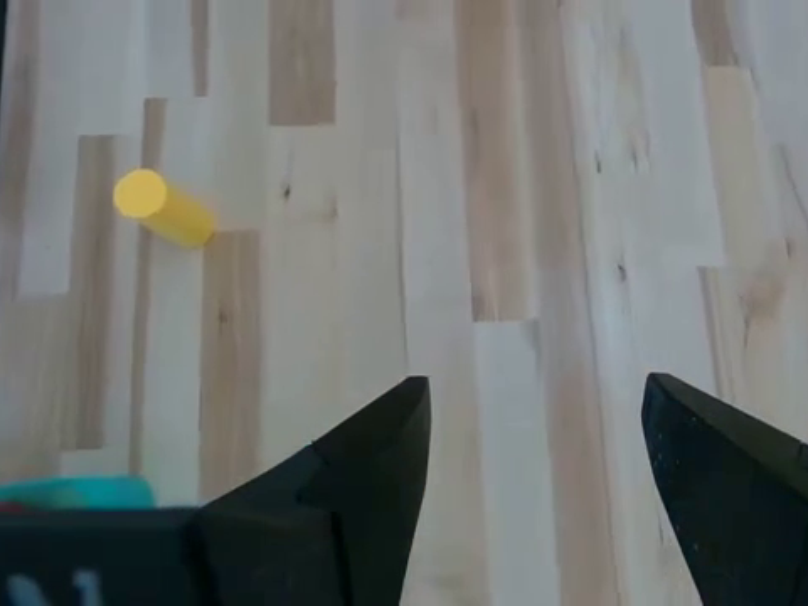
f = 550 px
Measured across, the yellow cylinder comes to 29 millimeters.
The estimated length of the yellow cylinder is 61 millimeters.
Seen from the camera, the yellow cylinder lies at a depth of 306 millimeters.
